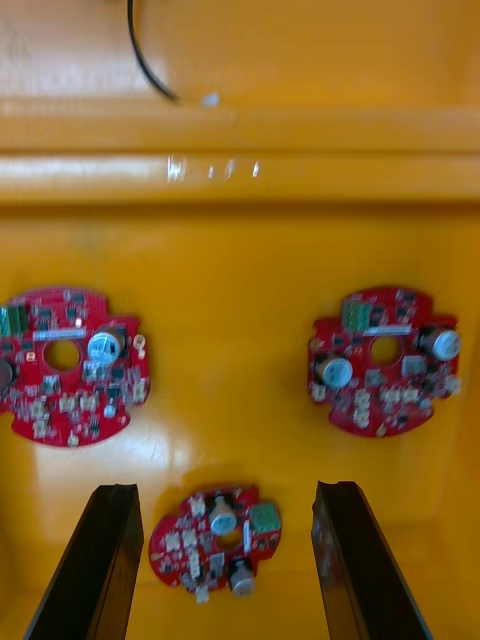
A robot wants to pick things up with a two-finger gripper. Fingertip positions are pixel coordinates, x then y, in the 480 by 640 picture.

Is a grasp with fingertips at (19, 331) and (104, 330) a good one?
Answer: No

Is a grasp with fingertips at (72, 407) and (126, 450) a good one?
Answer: No

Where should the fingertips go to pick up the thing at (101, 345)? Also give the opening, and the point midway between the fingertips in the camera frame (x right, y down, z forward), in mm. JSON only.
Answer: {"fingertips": [[81, 317], [137, 366]], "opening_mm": 39, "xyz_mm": [-64, 17, 209]}

